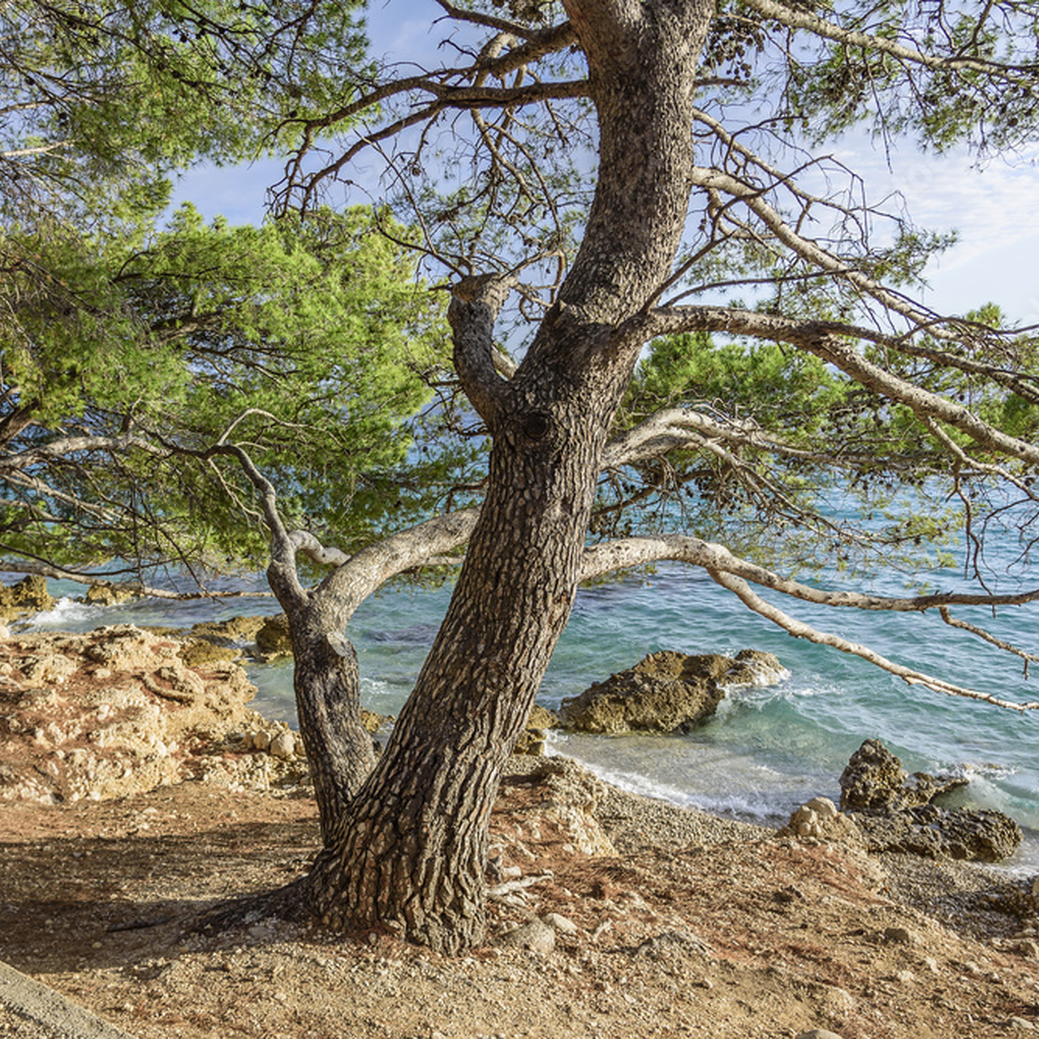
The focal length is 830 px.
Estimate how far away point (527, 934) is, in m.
3.312
